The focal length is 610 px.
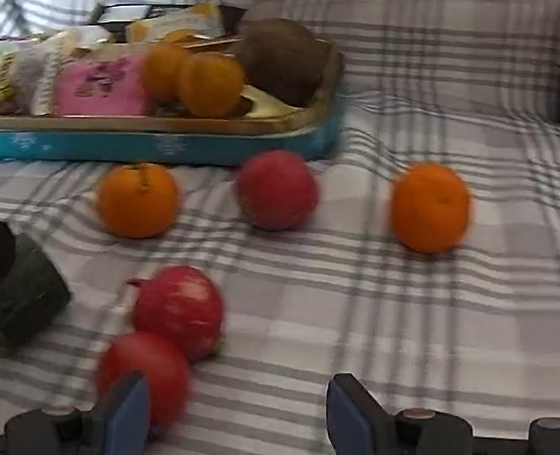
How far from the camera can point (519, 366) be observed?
0.227m

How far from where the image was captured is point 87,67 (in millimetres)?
392

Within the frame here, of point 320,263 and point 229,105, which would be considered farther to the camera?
point 229,105

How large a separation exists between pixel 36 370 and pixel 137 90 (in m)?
0.212

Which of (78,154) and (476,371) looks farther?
(78,154)

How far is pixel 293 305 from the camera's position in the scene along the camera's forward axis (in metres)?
0.262

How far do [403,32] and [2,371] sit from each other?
0.412 meters

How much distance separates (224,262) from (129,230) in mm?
52

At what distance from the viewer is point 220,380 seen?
22.4cm

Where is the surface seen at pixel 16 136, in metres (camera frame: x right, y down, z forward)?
(-0.168, -0.059, 0.368)

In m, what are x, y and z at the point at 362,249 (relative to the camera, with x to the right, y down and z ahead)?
(0.040, 0.011, 0.296)

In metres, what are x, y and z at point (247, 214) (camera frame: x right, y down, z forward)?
(-0.016, -0.007, 0.304)

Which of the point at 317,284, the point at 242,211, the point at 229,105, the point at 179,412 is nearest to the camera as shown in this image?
the point at 179,412

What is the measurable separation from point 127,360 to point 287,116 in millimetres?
195

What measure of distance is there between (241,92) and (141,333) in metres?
0.185

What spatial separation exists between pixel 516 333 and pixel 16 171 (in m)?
0.306

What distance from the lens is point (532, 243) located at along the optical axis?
0.298m

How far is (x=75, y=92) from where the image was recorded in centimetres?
37.9

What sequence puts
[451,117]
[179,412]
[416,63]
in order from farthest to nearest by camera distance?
[416,63] → [451,117] → [179,412]

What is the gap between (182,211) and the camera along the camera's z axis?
0.325 metres

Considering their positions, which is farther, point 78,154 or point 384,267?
point 78,154

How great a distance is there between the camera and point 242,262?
0.941 feet

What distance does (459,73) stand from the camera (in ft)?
1.622
